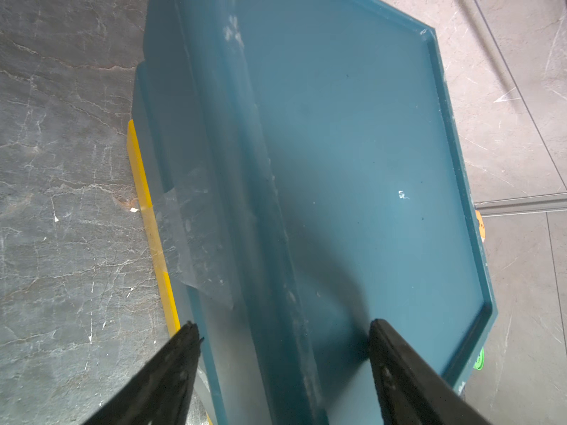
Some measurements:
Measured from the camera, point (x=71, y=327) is 21.0 cm away.
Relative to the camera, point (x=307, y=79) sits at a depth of 9.1 cm.
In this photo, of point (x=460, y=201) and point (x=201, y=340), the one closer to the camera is point (x=201, y=340).
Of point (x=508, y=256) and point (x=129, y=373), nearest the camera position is point (x=129, y=373).
